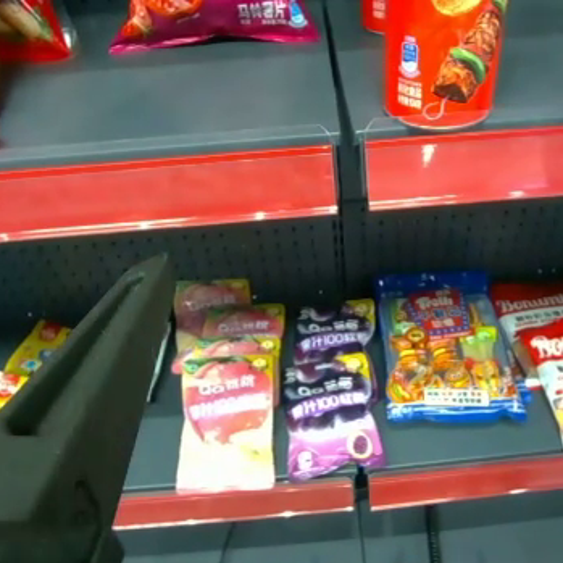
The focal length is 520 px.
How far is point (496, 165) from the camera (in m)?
0.298
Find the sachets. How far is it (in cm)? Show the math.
Location: (449, 349)
Endpoints: (384, 351), (503, 344)
Apparent size = √((503 − 384)² + (351 − 344)²) = 119 px
Actual size ≈ 15.4 cm
Distance = focal length × actual size ÷ apparent size = 520 × 15.4 ÷ 119 = 67.3 cm
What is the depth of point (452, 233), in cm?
73.3
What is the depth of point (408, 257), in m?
0.753
